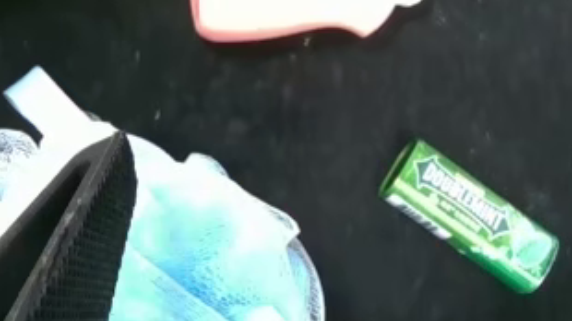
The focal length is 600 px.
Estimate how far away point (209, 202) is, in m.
0.15
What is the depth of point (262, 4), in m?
0.25
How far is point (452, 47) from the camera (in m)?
0.30
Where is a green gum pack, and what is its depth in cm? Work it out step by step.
Position in the image: (430, 190)
Opposite edges: (395, 164), (548, 270)
Apparent size = sqrt((548 - 395)**2 + (270 - 164)**2) = 186 px
Actual size ~ 8.3 cm
Distance from the camera = focal length * actual size / apparent size = 600 * 8.3 / 186 = 26.8 cm
